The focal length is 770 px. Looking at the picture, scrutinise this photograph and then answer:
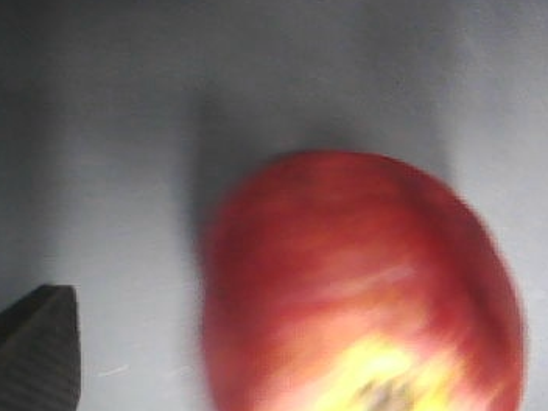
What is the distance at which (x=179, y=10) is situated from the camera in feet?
0.654

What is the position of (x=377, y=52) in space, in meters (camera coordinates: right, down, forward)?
(0.028, -0.041, 0.203)

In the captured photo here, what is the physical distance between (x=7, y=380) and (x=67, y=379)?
19 millimetres

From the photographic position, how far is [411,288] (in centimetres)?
13.8

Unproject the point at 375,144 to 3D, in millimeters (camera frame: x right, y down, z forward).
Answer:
(28, -17, 207)

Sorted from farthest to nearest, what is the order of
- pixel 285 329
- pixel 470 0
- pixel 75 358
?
pixel 470 0
pixel 285 329
pixel 75 358

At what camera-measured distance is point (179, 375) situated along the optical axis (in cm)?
21.6

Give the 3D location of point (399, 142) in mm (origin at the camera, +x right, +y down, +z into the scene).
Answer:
(34, -17, 207)

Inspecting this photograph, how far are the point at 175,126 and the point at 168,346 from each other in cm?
5.9

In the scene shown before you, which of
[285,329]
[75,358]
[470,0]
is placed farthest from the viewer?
[470,0]

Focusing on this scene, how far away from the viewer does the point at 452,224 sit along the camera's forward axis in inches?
5.96

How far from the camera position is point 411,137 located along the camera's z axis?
0.678ft

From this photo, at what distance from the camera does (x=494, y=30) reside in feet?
0.665

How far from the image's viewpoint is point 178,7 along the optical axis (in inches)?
7.84

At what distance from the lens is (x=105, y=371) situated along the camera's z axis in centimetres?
21.5

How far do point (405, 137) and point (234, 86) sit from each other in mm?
48

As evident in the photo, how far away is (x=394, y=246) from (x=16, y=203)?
11.0 cm

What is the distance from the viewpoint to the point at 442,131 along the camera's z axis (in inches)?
8.14

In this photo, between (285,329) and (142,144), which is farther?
(142,144)

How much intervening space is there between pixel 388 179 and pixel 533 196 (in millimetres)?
73

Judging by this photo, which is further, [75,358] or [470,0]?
[470,0]

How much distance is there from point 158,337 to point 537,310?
0.105 metres
